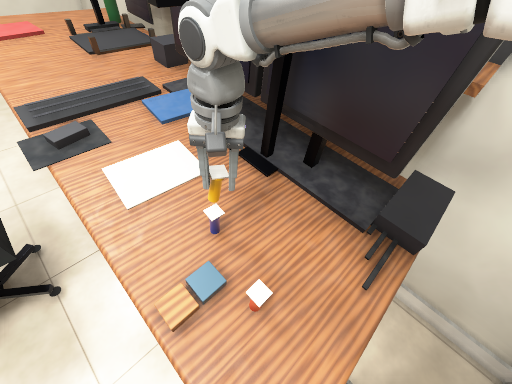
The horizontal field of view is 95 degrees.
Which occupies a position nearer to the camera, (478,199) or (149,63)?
(478,199)

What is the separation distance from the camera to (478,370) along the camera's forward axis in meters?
1.08

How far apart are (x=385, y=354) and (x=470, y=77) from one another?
1.19 meters

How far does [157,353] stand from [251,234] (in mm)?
829

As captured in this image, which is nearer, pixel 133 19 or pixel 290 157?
pixel 290 157

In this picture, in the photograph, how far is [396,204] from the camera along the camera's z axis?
2.060ft

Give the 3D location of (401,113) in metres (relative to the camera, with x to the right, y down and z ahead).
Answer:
(0.297, -0.160, 0.481)

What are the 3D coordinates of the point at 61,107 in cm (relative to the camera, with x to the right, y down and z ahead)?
(-67.7, -29.4, 82.1)

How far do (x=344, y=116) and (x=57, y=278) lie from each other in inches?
57.63

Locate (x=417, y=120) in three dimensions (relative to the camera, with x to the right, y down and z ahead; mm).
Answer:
(320, -142, 467)

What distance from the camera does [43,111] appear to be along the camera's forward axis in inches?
31.33

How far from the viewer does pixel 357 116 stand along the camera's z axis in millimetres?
548

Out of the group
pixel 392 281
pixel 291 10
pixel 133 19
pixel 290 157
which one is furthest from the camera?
pixel 133 19

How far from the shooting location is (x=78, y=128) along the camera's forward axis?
0.73 meters

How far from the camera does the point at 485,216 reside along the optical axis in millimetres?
810

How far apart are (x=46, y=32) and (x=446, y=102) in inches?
73.63

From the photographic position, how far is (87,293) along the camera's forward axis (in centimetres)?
113.1

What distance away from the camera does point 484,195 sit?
782 millimetres

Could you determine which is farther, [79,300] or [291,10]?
[79,300]

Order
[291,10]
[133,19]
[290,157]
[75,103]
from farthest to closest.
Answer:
[133,19] → [75,103] → [290,157] → [291,10]

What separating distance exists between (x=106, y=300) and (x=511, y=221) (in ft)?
5.36

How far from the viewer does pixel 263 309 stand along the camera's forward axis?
471 mm

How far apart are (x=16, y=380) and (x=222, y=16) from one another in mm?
1434
